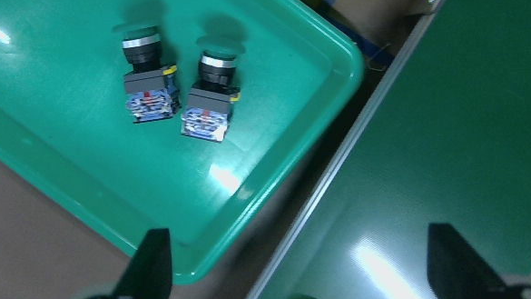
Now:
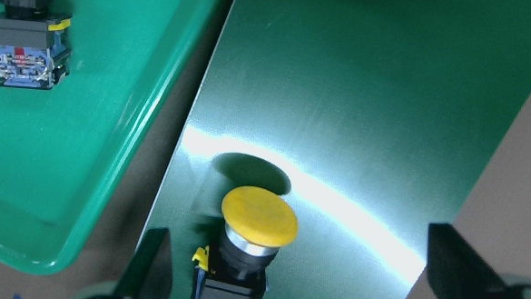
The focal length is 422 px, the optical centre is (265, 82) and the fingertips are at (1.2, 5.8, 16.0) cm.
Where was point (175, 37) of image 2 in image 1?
[315, 115]
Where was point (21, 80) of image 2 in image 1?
[201, 133]
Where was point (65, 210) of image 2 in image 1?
[199, 235]
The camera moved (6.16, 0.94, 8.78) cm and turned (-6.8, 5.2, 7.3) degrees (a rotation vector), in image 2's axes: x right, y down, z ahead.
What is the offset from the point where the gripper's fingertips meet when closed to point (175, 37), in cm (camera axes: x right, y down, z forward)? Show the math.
Match in image 1: (315, 115)
Lens distortion: small
With the camera's turn undone = (315, 115) rotated by (6.8, -5.2, -7.3) degrees = (277, 61)
Disparity in x = 277 − 175 = 102 px
Pixels from centre = 277 − 265 = 12 px
Depth = (focal length × move right − pixels from centre × move ahead) / disparity = (422 × 6.16 − 12 × 8.78) / 102 = (2599.52 − 105.36) / 102 = 2494.16 / 102 = 24.5 cm
Right of the camera = (x − centre x) × depth / focal length = (175 − 265) × 24.5 / 422 = -5.2 cm
Down from the camera = (y − centre y) × depth / focal length = (37 − 82) × 24.5 / 422 = -2.6 cm
Offset = (right, down, depth) − fingertips = (-5.2, -2.6, 24.5) − (1.2, 5.8, 16.0) = (-6.4, -8.4, 8.5) cm
Would closing now pinch that exact spot? no
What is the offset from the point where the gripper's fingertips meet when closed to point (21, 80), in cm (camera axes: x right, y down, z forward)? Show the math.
Match in image 1: (201, 133)
Lens distortion: small
With the camera's turn undone = (201, 133) rotated by (6.8, -5.2, -7.3) degrees = (166, 93)
Disparity in x = 166 − 21 = 145 px
Pixels from centre = 166 − 265 = -99 px
Depth = (focal length × move right − pixels from centre × move ahead) / disparity = (422 × 6.16 − (-99) × 8.78) / 145 = (2599.52 − (-869.22)) / 145 = 3468.74 / 145 = 23.9 cm
Right of the camera = (x − centre x) × depth / focal length = (21 − 265) × 23.9 / 422 = -13.8 cm
Down from the camera = (y − centre y) × depth / focal length = (80 − 82) × 23.9 / 422 = -0.1 cm
Offset = (right, down, depth) − fingertips = (-13.8, -0.1, 23.9) − (1.2, 5.8, 16.0) = (-15.0, -5.9, 7.9) cm
Would closing now pinch that exact spot? no
